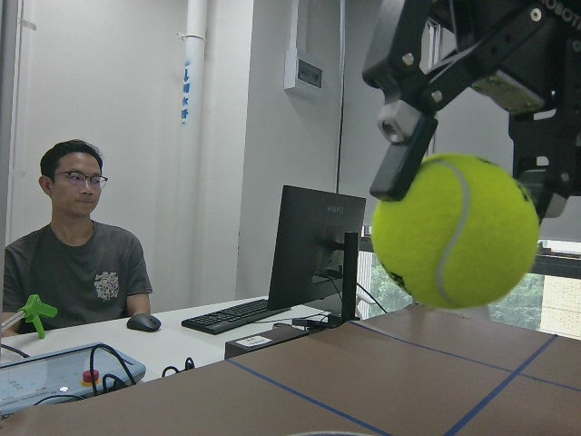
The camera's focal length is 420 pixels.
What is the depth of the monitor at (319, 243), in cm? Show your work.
Physical span ~ 31.6 cm
Edges: (312, 300), (326, 191)
Span in pixels = sqrt((326 - 312)**2 + (300 - 191)**2) = 110 px
Depth = focal length * physical span / span in pixels = 420 * 31.6 / 110 = 120.7 cm
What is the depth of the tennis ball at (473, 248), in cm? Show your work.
Physical span ~ 8.3 cm
Edges: (411, 186), (512, 287)
Span in pixels = sqrt((512 - 411)**2 + (287 - 186)**2) = 143 px
Depth = focal length * physical span / span in pixels = 420 * 8.3 / 143 = 24.4 cm
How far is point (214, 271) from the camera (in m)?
2.516
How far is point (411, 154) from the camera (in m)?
0.228
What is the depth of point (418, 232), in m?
0.245
